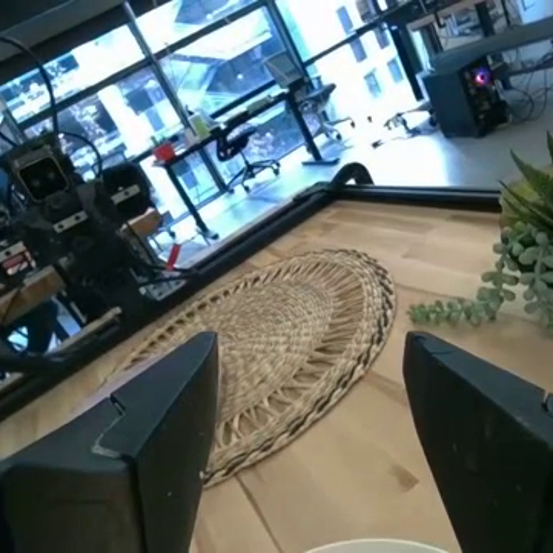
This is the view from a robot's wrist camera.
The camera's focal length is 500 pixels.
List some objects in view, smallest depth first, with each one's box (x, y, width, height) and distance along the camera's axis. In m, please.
woven straw placemat: [123, 250, 273, 235], 0.496 m
black computer tower: [418, 57, 90, 81], 3.150 m
red container: [152, 143, 23, 18], 4.162 m
black office chair: [217, 124, 63, 70], 4.368 m
black desk: [154, 91, 172, 149], 4.460 m
black office chair: [296, 77, 60, 64], 4.501 m
computer monitor: [264, 51, 40, 38], 4.582 m

